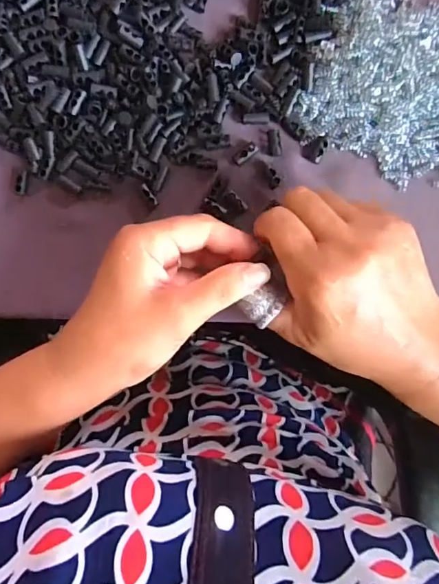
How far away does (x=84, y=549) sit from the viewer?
0.206 metres

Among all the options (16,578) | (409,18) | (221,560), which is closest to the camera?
(16,578)

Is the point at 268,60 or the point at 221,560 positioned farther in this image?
the point at 268,60

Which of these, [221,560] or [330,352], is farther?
[330,352]

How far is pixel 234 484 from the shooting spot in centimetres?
25.3

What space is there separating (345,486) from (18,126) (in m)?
0.332

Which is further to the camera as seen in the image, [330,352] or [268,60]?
[268,60]

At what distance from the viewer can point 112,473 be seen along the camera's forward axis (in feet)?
0.763

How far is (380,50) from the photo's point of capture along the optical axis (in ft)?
0.953

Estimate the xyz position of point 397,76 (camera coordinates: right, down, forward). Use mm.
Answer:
(117, -143, 295)

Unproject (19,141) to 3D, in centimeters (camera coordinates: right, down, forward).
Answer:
(-14.2, -10.6, 29.9)

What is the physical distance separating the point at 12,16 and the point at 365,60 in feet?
0.792

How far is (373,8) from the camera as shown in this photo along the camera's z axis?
0.952 feet

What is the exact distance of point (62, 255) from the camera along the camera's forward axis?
0.327 meters

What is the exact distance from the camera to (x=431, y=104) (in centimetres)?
30.4

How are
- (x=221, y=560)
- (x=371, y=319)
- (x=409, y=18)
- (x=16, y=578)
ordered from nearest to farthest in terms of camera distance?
(x=16, y=578) → (x=221, y=560) → (x=371, y=319) → (x=409, y=18)

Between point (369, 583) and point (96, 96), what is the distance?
307 mm

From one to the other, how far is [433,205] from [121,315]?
233 mm

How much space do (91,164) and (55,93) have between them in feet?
0.175

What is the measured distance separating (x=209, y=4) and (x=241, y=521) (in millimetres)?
319

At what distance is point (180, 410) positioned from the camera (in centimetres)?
32.6

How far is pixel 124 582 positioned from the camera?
20.3 cm

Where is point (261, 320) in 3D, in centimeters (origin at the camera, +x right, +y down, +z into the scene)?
(2.3, 1.5, 26.6)
